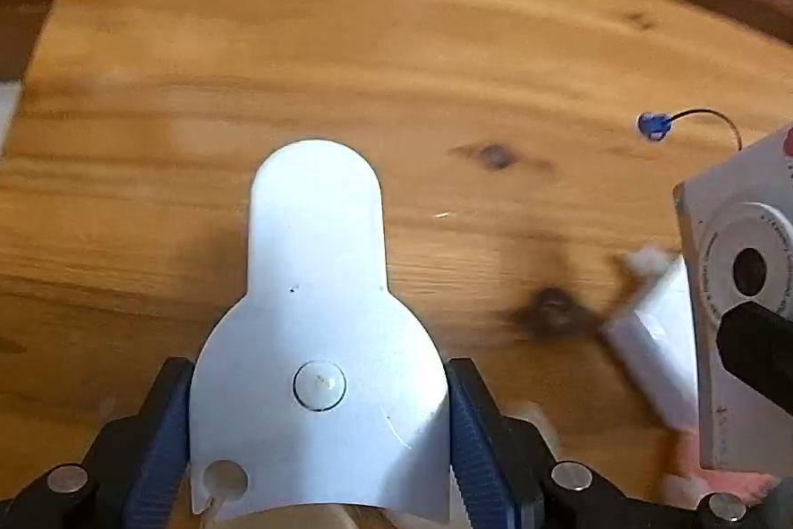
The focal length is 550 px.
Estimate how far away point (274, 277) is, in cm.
11.0
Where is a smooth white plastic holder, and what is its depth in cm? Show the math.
Position in the image: (320, 385)
Opposite edges: (214, 329), (426, 332)
Span in pixels = √((426 - 214)² + (332 - 329)²) = 212 px
Physical span ≈ 4.2 cm
Distance = focal length × physical span / span in pixels = 550 × 4.2 / 212 = 10.9 cm
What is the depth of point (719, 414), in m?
0.121
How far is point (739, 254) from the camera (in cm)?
11.3
